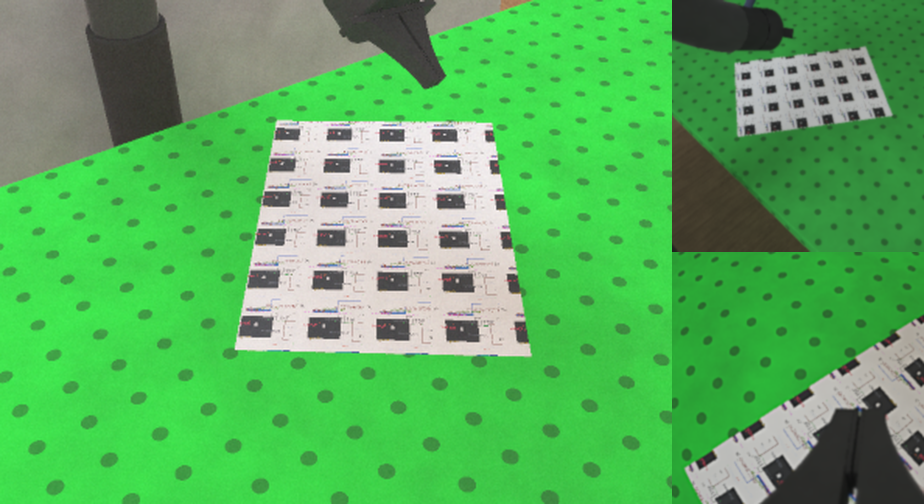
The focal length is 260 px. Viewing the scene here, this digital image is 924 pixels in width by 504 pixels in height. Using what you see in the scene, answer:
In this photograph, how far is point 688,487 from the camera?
0.654 feet

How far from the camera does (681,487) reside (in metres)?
0.200

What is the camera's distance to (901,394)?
20.8 centimetres

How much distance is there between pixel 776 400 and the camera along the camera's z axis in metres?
0.221

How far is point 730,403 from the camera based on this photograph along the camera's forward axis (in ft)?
0.740

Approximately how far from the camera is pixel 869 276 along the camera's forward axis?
0.269 metres

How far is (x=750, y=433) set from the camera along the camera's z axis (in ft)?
0.696

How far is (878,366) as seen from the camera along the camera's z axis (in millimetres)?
222

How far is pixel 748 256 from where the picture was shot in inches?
11.98
